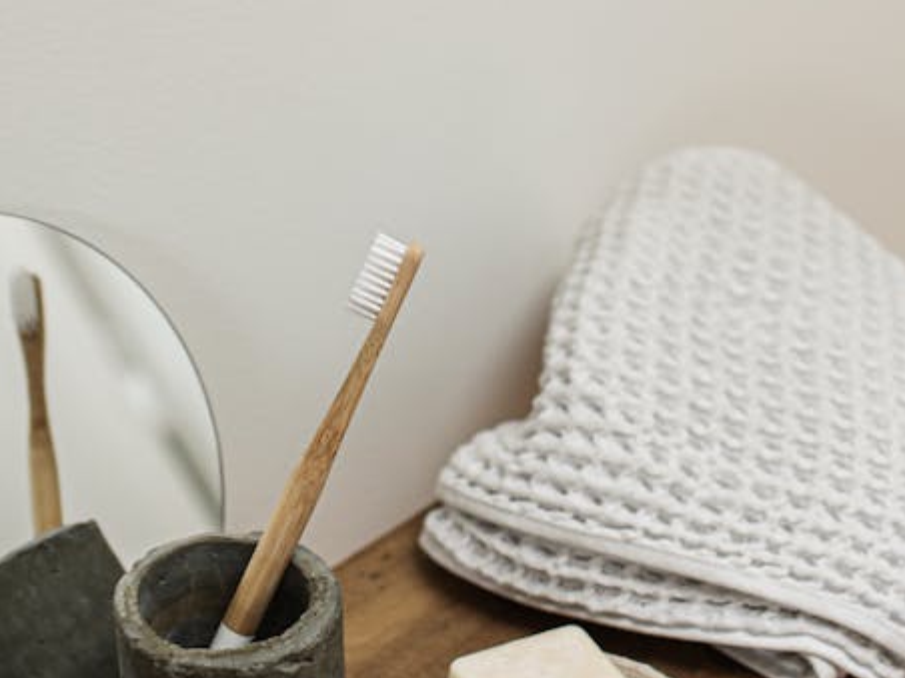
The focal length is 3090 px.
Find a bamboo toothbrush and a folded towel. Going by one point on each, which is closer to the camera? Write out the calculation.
Bamboo toothbrush: at (325, 441), depth ≈ 104.6 cm
Folded towel: at (821, 473), depth ≈ 116.0 cm
Compare the depths: 104.6 < 116.0
Answer: bamboo toothbrush
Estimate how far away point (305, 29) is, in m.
1.19
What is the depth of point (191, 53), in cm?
114.9
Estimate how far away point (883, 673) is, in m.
1.12
